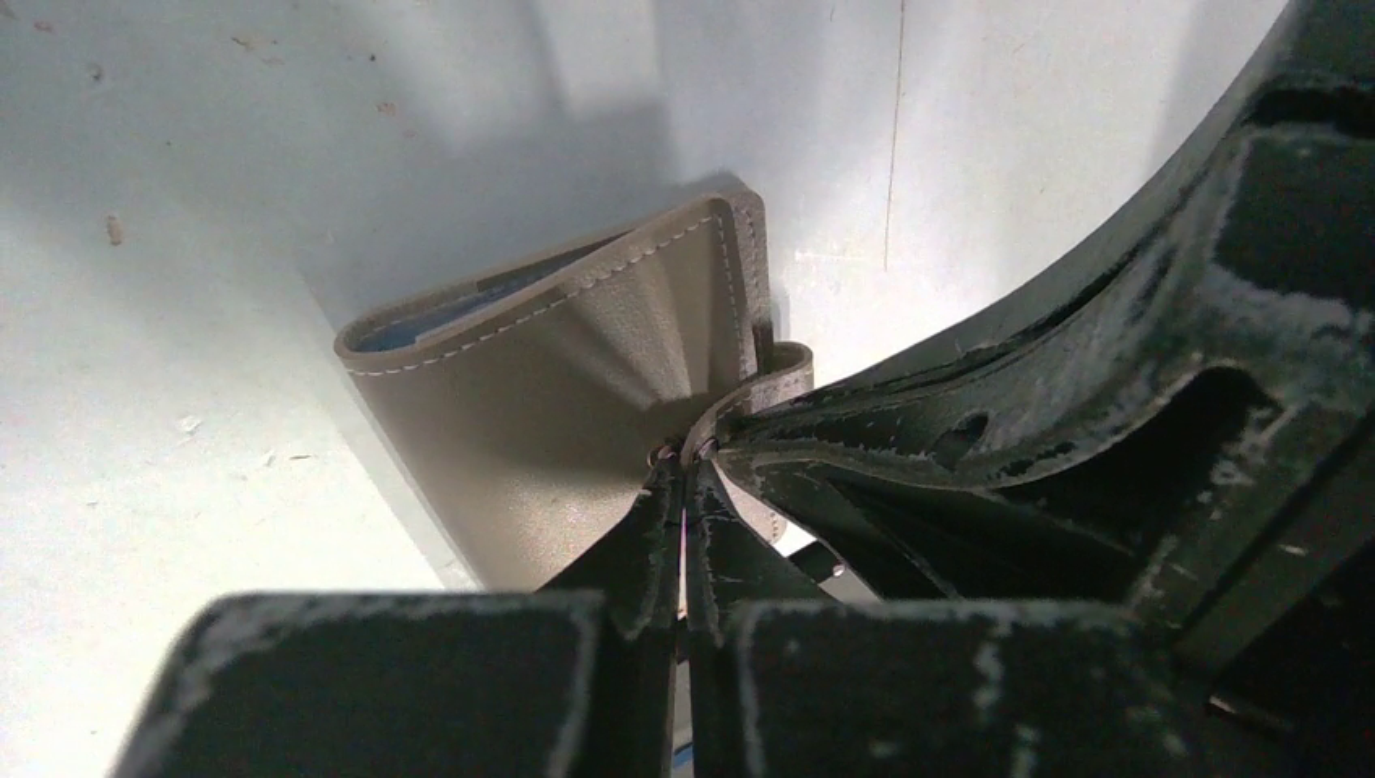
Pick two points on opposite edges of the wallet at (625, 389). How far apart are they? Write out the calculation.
Actual size ≈ 7.9 cm
Edges: (403, 466), (772, 339)
Size in the image = √((772 - 403)² + (466 - 339)²) = 390 px
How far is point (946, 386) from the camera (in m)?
0.099
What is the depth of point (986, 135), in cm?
16.2
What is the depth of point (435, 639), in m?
0.033
